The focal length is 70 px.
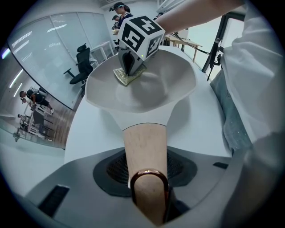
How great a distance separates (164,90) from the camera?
0.733 feet

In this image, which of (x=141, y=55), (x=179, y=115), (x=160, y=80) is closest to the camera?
(x=141, y=55)

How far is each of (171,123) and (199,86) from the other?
218 mm

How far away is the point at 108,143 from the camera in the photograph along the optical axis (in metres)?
0.16

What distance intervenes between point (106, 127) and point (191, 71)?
30.0 cm

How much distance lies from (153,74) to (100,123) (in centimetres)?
27.4

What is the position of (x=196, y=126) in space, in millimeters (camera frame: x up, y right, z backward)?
(-37, 152, -160)

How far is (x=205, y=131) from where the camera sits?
150mm

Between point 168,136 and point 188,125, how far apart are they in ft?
0.22

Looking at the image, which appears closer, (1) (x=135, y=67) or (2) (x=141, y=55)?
(2) (x=141, y=55)

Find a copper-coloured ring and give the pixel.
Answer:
(149,176)

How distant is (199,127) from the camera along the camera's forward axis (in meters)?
0.16

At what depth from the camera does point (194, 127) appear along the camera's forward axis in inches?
6.29

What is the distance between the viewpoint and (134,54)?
0.16m

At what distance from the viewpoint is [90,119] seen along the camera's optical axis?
0.20 metres

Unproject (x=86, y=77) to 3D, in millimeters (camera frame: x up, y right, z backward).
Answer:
(882, -1430, -1269)

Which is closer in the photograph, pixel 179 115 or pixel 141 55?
pixel 141 55

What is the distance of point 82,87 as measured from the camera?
4.892 feet
